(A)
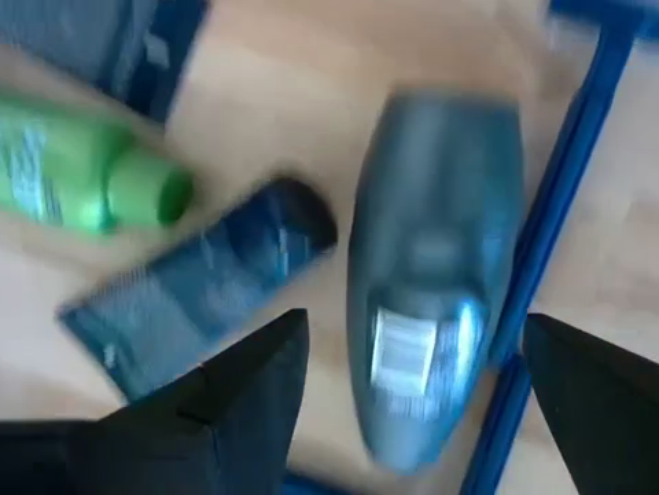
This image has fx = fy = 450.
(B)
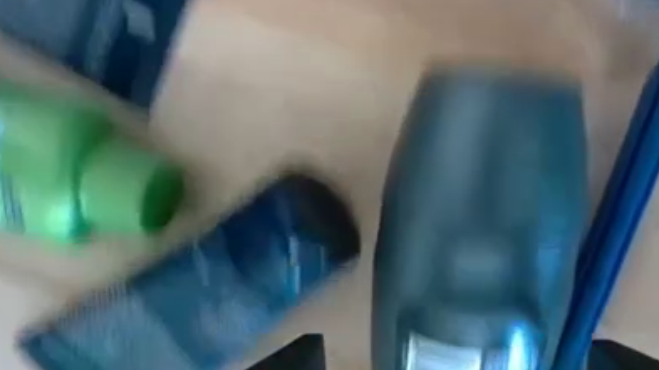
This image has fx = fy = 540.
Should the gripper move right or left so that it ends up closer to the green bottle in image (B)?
left
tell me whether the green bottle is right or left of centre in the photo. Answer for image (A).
left
